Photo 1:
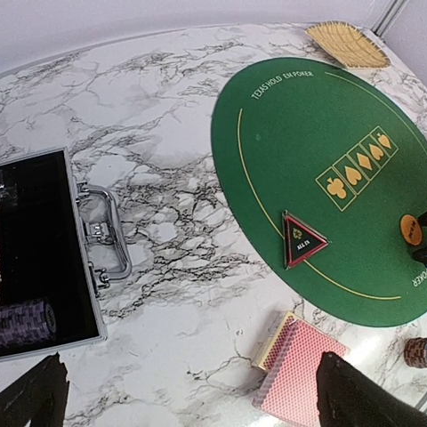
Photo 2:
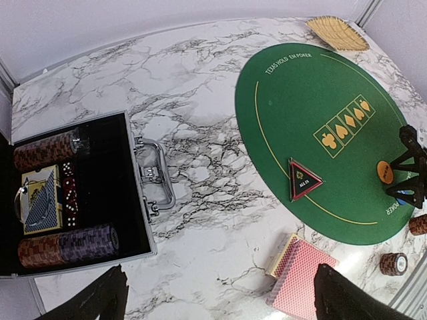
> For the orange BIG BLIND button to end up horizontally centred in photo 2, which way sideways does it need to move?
Left
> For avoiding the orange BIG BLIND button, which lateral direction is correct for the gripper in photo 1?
Left
